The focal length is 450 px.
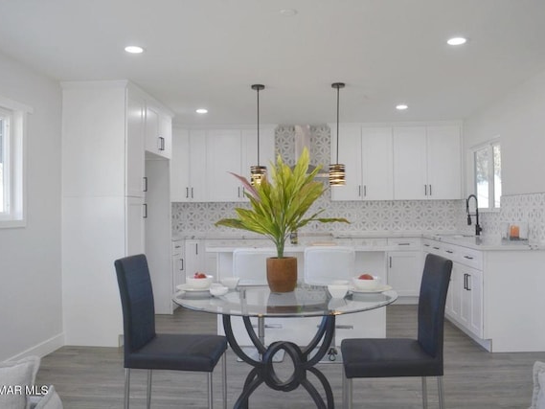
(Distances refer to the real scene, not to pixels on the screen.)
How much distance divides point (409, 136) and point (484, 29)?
3.17 metres

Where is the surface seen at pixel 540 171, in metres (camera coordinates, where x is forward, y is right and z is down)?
(3.97, 2.40, -0.29)

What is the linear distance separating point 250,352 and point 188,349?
1.48 metres

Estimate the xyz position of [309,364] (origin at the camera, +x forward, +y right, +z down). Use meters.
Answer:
(2.49, 0.21, 0.88)

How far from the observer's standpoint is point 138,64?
3.78 metres

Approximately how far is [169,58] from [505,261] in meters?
3.30

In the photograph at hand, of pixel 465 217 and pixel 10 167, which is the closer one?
pixel 10 167

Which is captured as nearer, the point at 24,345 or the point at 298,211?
the point at 298,211

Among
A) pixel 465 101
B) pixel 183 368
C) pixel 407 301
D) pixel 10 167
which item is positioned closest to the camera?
pixel 183 368

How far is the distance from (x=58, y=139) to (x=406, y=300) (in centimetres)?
452

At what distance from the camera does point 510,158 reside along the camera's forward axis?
4.54 meters

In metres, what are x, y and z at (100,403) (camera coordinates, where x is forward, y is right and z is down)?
(2.90, -1.10, 1.27)

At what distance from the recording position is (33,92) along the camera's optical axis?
3.88m

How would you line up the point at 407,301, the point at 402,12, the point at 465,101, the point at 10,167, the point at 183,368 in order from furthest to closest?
the point at 407,301 > the point at 465,101 > the point at 10,167 > the point at 402,12 > the point at 183,368

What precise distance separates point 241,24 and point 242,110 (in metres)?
2.49

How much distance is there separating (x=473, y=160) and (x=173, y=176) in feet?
13.3

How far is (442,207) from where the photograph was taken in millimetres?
6416

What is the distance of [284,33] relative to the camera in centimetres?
312

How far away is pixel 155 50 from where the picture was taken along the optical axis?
3.46 m

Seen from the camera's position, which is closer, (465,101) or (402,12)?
(402,12)

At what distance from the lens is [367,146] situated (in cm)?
619

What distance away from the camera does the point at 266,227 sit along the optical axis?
2.54 m

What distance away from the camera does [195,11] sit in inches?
111
